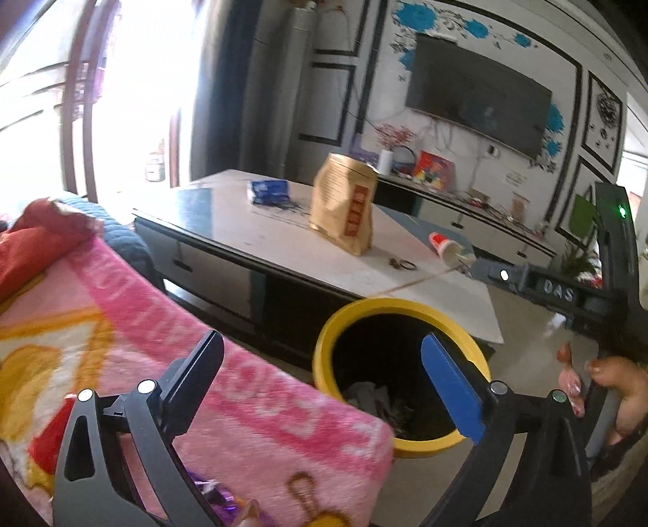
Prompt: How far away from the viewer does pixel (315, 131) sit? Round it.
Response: 84 in.

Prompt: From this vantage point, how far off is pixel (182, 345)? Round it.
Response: 9 in.

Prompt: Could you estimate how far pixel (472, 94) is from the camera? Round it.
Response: 55 in.

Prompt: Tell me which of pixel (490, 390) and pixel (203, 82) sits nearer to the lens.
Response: Pixel (490, 390).

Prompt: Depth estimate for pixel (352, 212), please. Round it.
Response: 25 in.

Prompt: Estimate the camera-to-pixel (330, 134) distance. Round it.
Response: 83 in.

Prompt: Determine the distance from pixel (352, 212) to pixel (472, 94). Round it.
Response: 72 in.

